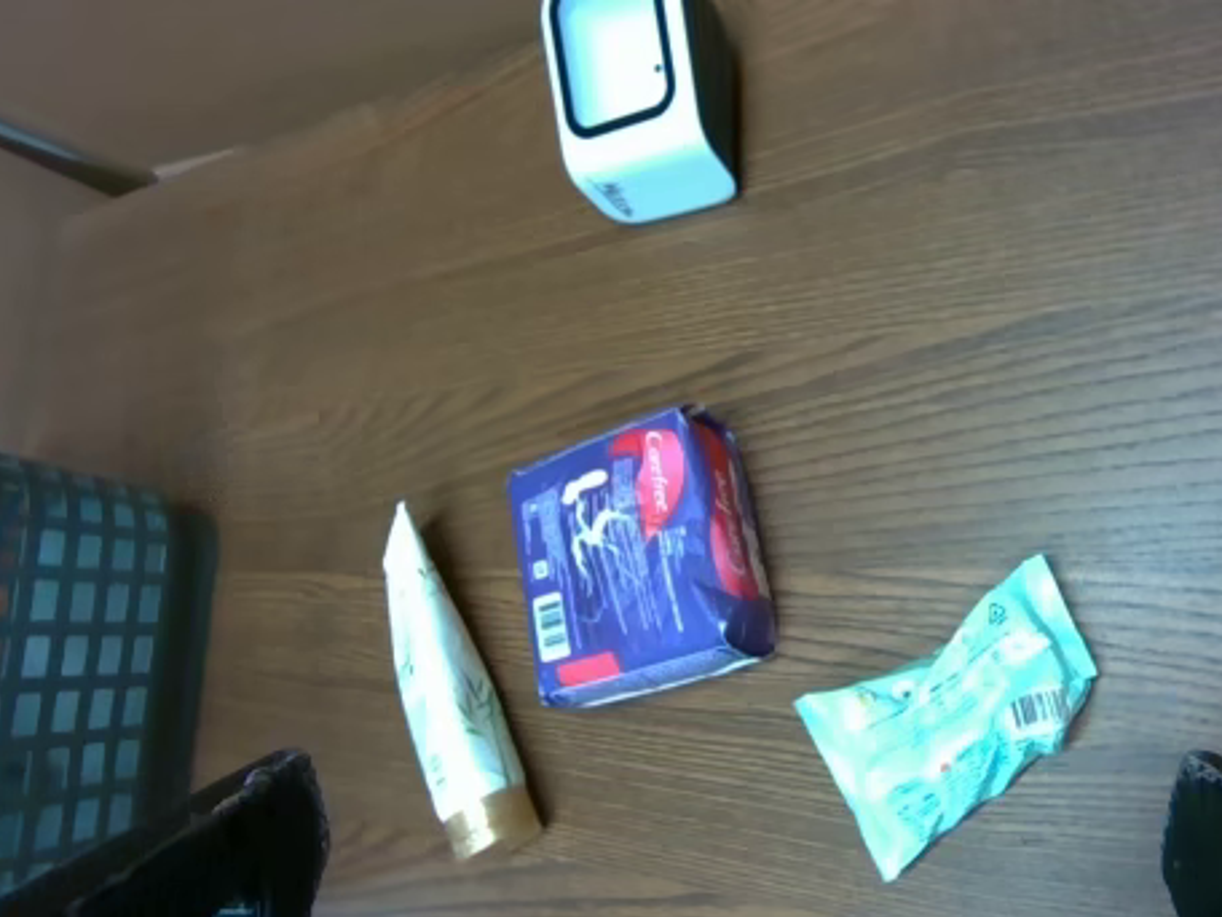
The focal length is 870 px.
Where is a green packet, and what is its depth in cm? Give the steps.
Position in the image: (928, 736)
Endpoints: (843, 790), (1084, 645)
Size in pixels = √((1084 - 843)² + (790 - 645)²) = 281 px
Actual size ≈ 12.4 cm
Distance = focal length × actual size / size in pixels = 870 × 12.4 / 281 = 38.4 cm
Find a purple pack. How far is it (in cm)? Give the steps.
Position in the image: (636, 537)
Endpoints: (612, 432), (663, 687)
Size in pixels = √((663 - 612)² + (687 - 432)²) = 260 px
Actual size ≈ 13.0 cm
Distance = focal length × actual size / size in pixels = 870 × 13.0 / 260 = 43.5 cm
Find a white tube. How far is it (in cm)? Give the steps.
Position in the image: (475, 781)
Endpoints: (403, 694), (484, 667)
Size in pixels = √((484 - 403)² + (694 - 667)²) = 85 px
Actual size ≈ 4.8 cm
Distance = focal length × actual size / size in pixels = 870 × 4.8 / 85 = 49.1 cm
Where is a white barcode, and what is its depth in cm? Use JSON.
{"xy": [548, 604], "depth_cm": 44.9}
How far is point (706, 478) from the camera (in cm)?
42.3
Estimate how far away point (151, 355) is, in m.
0.787
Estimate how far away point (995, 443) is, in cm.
40.9
